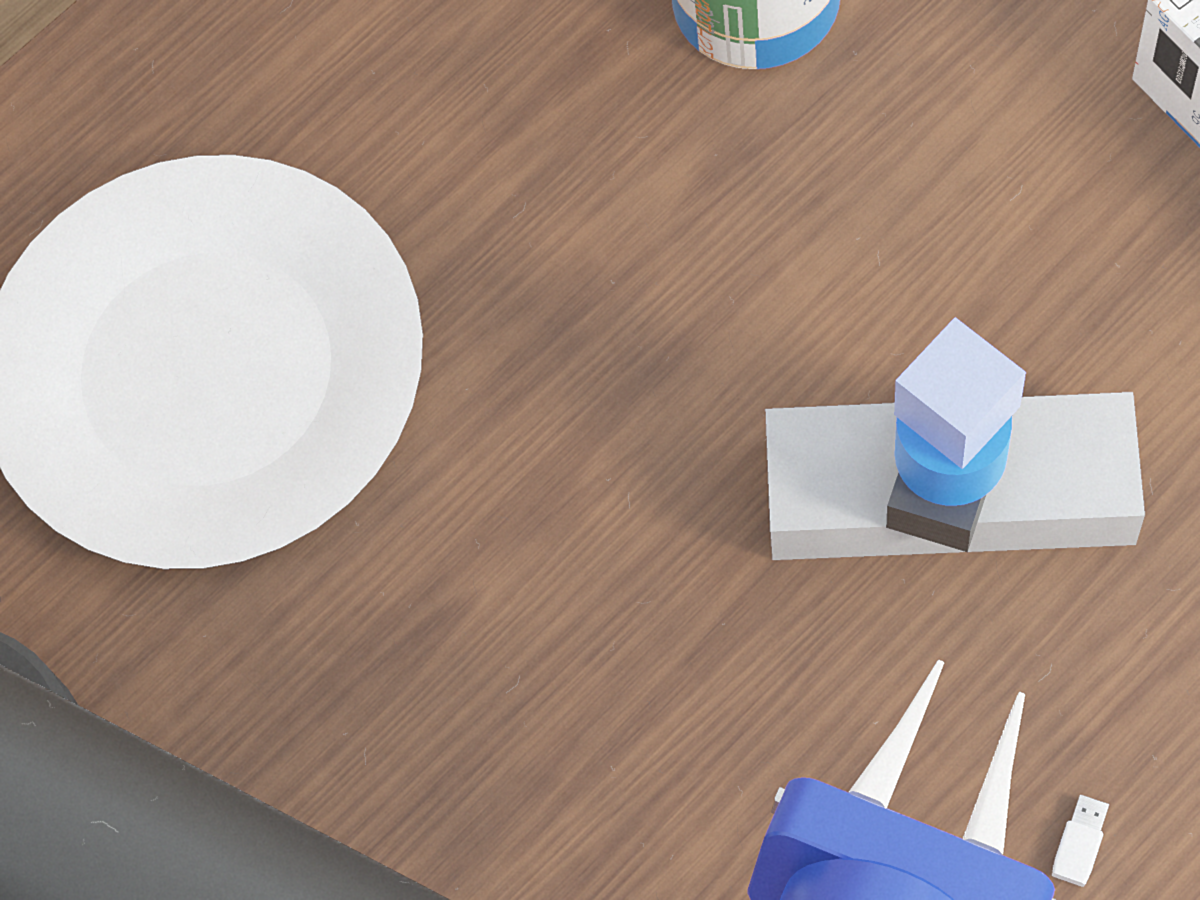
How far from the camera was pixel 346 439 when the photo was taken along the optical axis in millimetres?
1177

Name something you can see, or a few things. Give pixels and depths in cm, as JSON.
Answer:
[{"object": "plate", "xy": [204, 361], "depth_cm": 120.4}, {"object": "cube", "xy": [958, 393], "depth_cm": 103.3}]

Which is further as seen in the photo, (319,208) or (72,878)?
(319,208)

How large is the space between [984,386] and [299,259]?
339mm

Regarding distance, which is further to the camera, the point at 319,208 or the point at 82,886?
the point at 319,208

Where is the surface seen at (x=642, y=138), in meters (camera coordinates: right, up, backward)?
(0.019, 0.140, -1.231)

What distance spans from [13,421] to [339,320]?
0.487 ft

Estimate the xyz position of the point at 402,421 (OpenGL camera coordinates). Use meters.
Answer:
(-0.085, 0.012, -1.172)

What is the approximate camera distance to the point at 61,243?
4.000 ft

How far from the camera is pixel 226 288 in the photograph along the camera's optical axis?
121.6 centimetres

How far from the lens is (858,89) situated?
1.231m

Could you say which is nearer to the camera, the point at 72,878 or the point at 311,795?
the point at 72,878

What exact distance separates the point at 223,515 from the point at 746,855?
0.875 feet

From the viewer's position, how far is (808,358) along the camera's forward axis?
3.889 feet

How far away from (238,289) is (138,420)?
74 millimetres

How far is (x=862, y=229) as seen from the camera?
1.206 metres

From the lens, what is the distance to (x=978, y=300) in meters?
1.189

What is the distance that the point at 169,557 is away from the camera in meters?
1.158
